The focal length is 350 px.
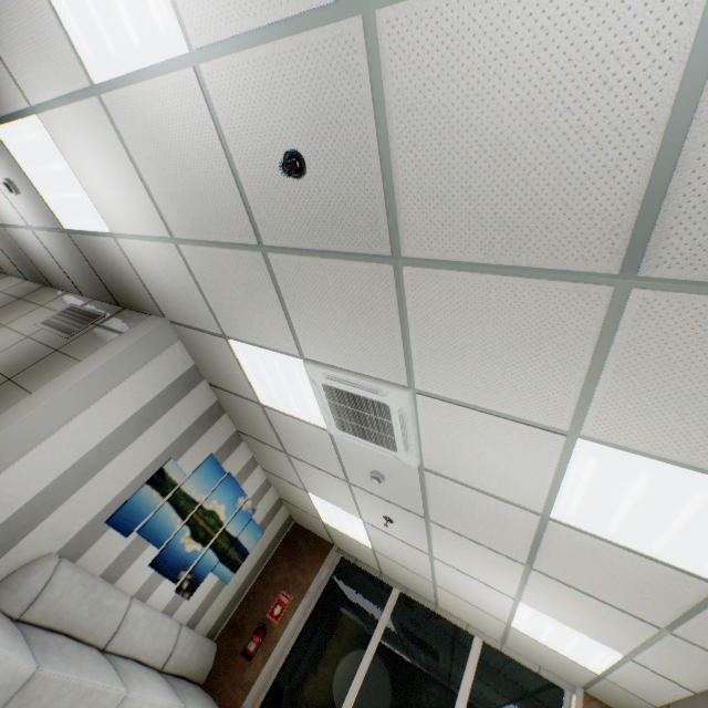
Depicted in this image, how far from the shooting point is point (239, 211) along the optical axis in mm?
2277

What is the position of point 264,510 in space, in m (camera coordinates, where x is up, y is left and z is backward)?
(-2.77, 1.58, -6.27)

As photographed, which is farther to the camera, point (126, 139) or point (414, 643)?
point (414, 643)

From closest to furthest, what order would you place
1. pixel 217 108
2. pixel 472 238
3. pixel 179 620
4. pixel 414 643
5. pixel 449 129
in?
pixel 449 129, pixel 472 238, pixel 217 108, pixel 179 620, pixel 414 643

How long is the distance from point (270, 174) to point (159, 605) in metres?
5.64

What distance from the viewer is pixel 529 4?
41.9 inches

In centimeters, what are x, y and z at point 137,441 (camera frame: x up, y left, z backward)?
(-100, 246, -402)

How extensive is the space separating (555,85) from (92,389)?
4.17m

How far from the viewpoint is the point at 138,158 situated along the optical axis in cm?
246

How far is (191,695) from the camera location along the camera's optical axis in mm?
4691

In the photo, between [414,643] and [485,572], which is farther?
[414,643]

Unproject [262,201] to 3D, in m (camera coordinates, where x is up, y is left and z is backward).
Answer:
(0.91, 0.55, -2.12)

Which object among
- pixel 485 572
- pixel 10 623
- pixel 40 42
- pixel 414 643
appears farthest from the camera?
pixel 414 643

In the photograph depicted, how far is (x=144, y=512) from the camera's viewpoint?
14.0 feet

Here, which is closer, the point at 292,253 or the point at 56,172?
the point at 292,253

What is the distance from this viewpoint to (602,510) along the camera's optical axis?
2301 millimetres

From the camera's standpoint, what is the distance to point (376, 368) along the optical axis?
8.46 ft

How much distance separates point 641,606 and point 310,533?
213 inches

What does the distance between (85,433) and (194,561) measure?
2.70 metres

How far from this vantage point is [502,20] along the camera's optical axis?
3.66 ft

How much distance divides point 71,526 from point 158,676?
2398 mm

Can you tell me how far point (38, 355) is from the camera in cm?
394

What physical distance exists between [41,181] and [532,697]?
8.52 meters
